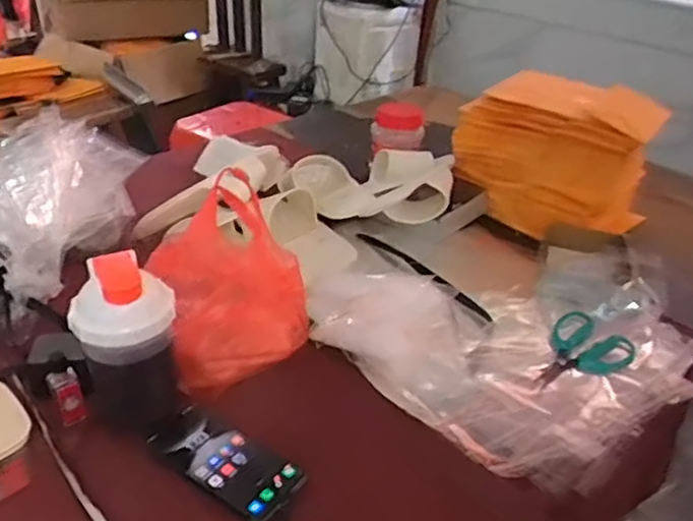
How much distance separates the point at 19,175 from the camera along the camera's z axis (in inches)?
41.81

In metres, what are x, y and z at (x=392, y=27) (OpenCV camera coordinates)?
(0.179, -0.899, 2.557)

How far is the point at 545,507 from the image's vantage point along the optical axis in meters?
0.68

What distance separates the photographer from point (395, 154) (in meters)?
1.16

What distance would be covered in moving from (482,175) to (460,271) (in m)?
0.21

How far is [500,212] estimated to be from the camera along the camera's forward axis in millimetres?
1261

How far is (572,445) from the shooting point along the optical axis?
727 millimetres

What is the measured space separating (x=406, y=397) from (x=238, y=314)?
22.1cm

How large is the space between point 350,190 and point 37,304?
0.60 m

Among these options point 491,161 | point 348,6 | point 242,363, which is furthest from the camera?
point 348,6

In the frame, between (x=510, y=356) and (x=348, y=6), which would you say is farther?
(x=348, y=6)

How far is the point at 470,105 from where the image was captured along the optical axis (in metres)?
1.21

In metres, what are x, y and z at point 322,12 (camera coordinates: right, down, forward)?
(-0.098, -1.014, 2.706)

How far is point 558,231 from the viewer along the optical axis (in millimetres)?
1199

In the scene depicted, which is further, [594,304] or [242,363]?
[594,304]

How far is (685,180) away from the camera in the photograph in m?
1.31

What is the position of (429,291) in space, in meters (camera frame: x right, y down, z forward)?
(0.116, 0.043, 0.927)

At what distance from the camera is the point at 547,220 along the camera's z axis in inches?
47.36

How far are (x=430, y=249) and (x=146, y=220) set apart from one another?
19.13 inches

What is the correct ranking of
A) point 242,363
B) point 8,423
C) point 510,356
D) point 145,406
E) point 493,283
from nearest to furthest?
point 8,423
point 145,406
point 242,363
point 510,356
point 493,283

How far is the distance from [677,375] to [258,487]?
54.2 cm

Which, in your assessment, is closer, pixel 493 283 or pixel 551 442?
pixel 551 442

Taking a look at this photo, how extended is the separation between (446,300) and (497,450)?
26.6 cm
